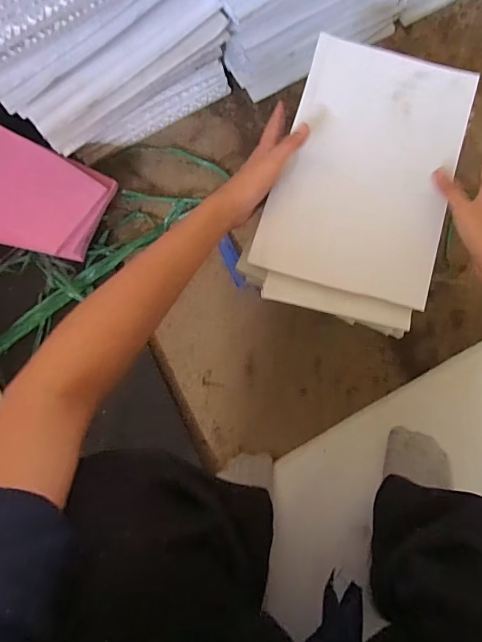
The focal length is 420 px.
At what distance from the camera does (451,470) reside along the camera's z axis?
0.543 m

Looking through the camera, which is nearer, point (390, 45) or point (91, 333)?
point (91, 333)

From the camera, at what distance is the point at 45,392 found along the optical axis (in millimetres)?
290

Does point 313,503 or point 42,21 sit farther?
point 313,503

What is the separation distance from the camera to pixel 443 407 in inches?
22.05

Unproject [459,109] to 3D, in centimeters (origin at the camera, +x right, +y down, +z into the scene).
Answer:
(23.6, -22.7, 39.5)

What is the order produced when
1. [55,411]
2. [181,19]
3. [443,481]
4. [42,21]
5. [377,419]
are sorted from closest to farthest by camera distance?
1. [55,411]
2. [42,21]
3. [181,19]
4. [443,481]
5. [377,419]

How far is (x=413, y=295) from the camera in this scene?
406 mm

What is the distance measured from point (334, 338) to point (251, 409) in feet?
0.524

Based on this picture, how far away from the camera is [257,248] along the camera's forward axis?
41.5 centimetres

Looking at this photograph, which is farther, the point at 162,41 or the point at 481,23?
the point at 481,23

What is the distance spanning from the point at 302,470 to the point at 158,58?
577mm

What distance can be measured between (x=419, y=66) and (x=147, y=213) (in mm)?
450

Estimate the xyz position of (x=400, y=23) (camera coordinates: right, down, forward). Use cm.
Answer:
(26.6, -49.9, 60.4)

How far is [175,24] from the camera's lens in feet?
1.562

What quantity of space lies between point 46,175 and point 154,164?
0.154 m

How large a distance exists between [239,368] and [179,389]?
0.091m

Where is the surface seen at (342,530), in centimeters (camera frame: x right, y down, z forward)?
(13.7, 26.4, 58.9)

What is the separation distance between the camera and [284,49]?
0.572m

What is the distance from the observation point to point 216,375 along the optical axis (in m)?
0.661

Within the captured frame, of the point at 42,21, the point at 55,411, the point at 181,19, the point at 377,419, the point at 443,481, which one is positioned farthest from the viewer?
the point at 377,419

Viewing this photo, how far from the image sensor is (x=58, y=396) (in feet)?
0.963

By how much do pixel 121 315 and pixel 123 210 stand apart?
384 millimetres
